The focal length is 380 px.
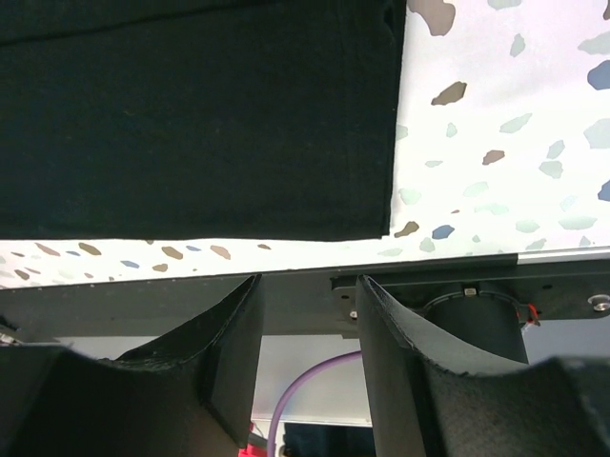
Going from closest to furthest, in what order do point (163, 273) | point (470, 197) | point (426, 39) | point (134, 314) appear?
point (426, 39)
point (470, 197)
point (163, 273)
point (134, 314)

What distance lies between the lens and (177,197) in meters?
0.233

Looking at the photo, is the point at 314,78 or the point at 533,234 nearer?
the point at 314,78

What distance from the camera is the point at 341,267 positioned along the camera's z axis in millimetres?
285

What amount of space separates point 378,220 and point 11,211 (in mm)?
257

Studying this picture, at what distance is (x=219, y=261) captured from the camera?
0.294 m

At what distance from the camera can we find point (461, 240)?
24.3cm

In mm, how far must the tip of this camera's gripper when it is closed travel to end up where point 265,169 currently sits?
81

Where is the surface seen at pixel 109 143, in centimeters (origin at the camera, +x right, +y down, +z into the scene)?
(-11.1, -5.0, 20.2)

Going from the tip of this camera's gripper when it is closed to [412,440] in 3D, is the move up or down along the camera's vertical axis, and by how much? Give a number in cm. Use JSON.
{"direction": "down", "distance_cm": 2.1}

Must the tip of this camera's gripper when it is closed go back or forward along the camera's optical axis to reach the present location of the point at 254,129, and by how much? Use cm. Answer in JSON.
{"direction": "forward", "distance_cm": 3.6}

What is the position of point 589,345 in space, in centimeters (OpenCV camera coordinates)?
(24.9, 9.9, 33.2)

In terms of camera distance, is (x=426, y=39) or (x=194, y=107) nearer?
(x=426, y=39)

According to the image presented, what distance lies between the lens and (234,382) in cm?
9.3

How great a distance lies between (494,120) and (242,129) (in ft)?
0.389

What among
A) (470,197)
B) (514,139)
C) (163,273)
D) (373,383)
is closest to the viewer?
(373,383)

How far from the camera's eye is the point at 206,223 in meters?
0.250

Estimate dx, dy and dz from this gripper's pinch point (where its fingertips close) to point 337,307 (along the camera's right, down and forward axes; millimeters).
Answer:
(23, 44, 169)

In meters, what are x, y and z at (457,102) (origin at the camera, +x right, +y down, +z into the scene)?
(0.064, -0.058, 0.164)

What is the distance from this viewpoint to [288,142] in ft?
0.621

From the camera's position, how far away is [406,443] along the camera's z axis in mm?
73

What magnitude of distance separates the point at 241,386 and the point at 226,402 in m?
0.017

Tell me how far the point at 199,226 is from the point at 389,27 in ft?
0.563

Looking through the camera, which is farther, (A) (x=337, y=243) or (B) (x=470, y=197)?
(A) (x=337, y=243)

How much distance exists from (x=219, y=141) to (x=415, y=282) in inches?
6.62

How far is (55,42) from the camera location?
0.520 feet

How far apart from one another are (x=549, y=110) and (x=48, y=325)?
53.3 centimetres
